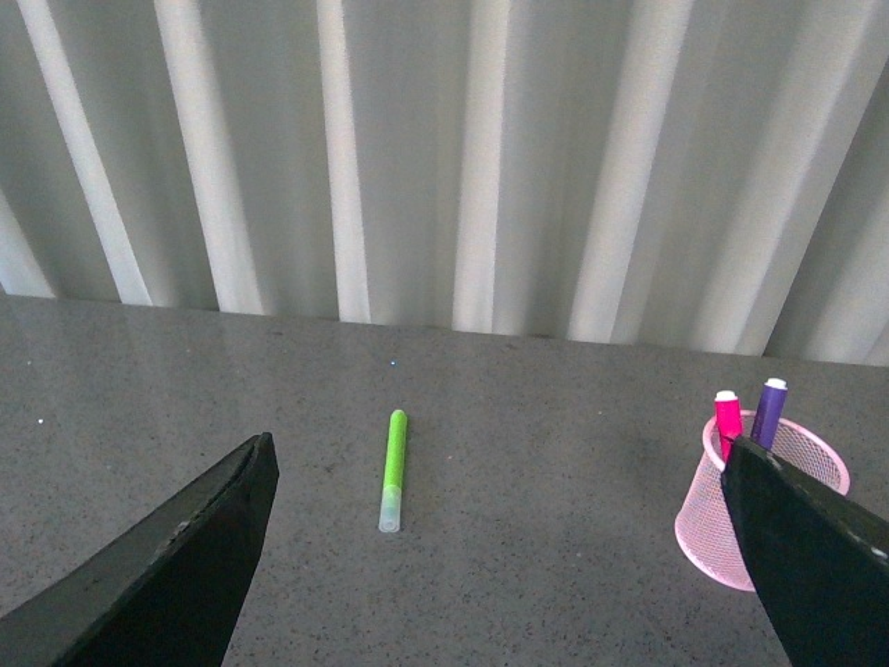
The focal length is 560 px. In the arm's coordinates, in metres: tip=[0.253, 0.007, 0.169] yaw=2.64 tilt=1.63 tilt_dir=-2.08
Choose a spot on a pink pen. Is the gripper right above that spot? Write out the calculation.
Pink pen: pixel (729, 424)
Where the gripper would land: below the picture
Offset right in the picture ≈ 0.181 m
Offset up in the picture ≈ 0.213 m
Picture right, in the arm's axes = (cos(yaw), sin(yaw)) = (cos(2.64), sin(2.64)) = (-0.877, 0.481)
Picture up, in the arm's axes = (-sin(yaw), cos(yaw)) = (-0.481, -0.877)
Move = offset right × picture right + offset up × picture up = 0.181 × (-0.877, 0.481) + 0.213 × (-0.481, -0.877) = (-0.261, -0.100) m
Target = tip + move = (0.253, 0.007) + (-0.261, -0.100) = (-0.008, -0.093) m
Distance to move = √((-0.261)² + (-0.100)²) = 0.280 m
Lined up (within 0.02 m)? 0.280 ≥ 0.02, so no
